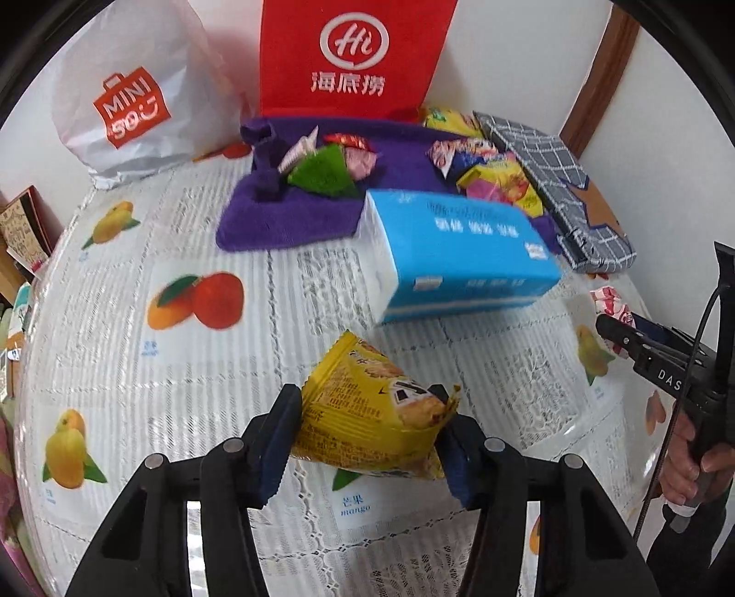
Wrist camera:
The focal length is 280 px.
The 3D distance between pixel <593, 404> and pixel <391, 215> comes to 25.3 cm.
A string stretched from pixel <256, 202> to pixel <547, 392> would measure 28.4 cm.
The distance separating pixel <285, 363> and pixel <517, 350> is roughly 18.5 cm.
The camera sees pixel <593, 404> at a depth of 19.5 cm.
From the lens, pixel <256, 202> is about 19.6 cm away.
Measured from the camera, pixel <285, 363> is 17.7 cm away.
